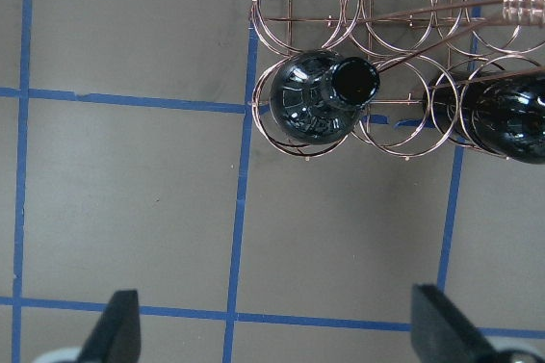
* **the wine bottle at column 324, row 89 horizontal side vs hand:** Right.
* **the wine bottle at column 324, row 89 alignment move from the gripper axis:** Right 35 mm, then up 74 mm.
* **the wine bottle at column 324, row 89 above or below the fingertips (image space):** Above.
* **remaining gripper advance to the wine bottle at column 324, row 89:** 95 mm.
